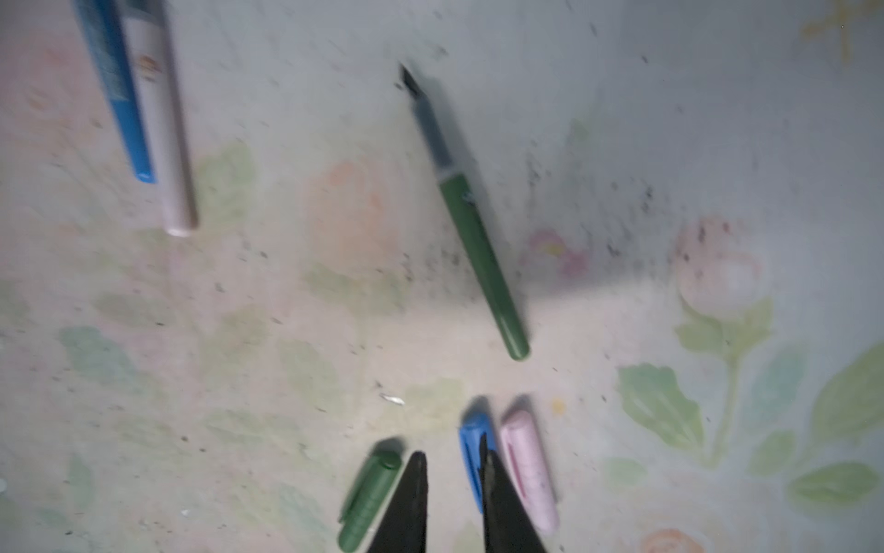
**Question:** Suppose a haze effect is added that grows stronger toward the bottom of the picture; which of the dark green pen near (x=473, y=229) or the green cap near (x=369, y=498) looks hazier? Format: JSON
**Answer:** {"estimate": "the green cap"}

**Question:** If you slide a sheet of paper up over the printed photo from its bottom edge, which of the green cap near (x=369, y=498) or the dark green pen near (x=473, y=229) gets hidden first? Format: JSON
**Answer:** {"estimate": "the green cap"}

